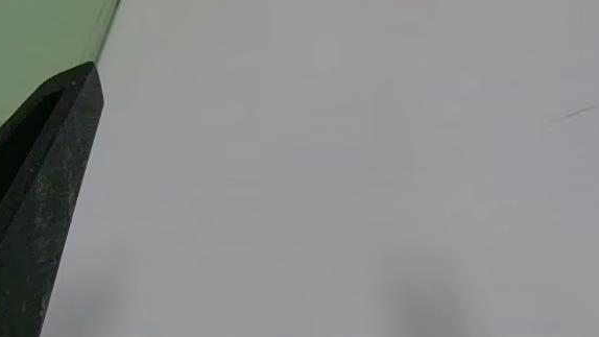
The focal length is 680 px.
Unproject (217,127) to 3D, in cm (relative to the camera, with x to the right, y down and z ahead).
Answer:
(-3.2, -1.6, 26.5)

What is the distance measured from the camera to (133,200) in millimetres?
241

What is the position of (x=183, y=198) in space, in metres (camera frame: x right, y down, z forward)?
(-0.041, 0.010, 0.241)

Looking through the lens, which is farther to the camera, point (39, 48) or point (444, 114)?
point (39, 48)

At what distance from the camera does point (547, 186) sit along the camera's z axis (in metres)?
0.242

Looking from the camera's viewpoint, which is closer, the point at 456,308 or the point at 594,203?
the point at 456,308

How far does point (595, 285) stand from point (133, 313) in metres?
0.144

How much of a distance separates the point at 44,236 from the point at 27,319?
0.011 metres

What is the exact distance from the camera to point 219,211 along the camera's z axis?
23.7 centimetres

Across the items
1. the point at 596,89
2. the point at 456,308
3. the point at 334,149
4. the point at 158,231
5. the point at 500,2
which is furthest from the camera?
the point at 500,2

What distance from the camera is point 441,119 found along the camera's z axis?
10.51 inches

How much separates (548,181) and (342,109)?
8.2cm

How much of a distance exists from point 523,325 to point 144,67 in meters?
0.182

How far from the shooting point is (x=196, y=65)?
29.1 centimetres

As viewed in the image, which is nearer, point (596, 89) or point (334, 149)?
point (334, 149)

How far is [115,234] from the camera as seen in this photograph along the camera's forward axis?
0.231m

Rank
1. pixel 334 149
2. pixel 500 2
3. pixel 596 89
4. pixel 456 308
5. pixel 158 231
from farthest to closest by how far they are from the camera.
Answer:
pixel 500 2, pixel 596 89, pixel 334 149, pixel 158 231, pixel 456 308

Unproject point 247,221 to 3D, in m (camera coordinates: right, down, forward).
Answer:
(-0.018, 0.018, 0.234)

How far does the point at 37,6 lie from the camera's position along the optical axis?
320 millimetres

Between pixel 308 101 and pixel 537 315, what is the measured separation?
0.119m

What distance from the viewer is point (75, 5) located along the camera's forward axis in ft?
1.050

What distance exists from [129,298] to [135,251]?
0.057 feet

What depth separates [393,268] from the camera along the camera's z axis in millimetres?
220
